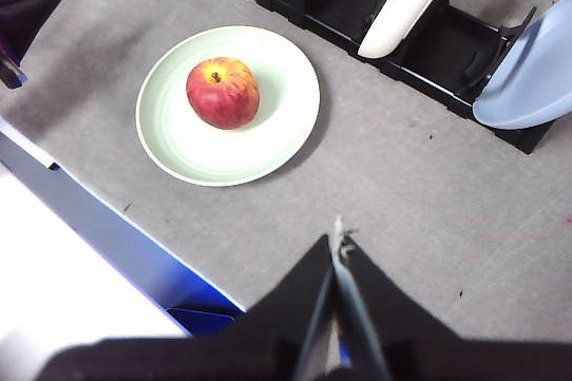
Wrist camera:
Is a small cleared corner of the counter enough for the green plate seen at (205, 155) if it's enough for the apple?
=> no
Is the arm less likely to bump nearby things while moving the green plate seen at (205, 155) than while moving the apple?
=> no
